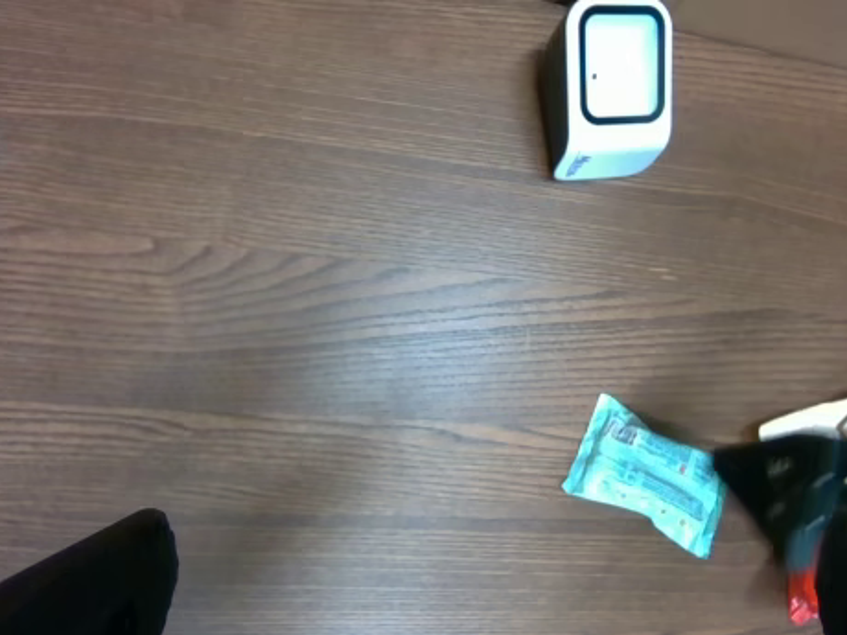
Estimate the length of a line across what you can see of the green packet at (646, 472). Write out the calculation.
Actual size ≈ 13.5 cm
Edge pixels: (582, 441), (721, 509)
Apparent size = sqrt((721 - 582)^2 + (509 - 441)^2) = 155 px
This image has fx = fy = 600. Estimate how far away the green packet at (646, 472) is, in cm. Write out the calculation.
Depth = focal length * actual size / apparent size = 600 * 13.5 / 155 = 52.3 cm
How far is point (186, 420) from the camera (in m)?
0.426
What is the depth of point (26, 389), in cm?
40.4
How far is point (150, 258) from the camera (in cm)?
43.1
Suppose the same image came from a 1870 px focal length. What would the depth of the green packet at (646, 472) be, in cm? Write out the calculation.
Depth = focal length * actual size / apparent size = 1870 * 13.5 / 155 = 162.9 cm
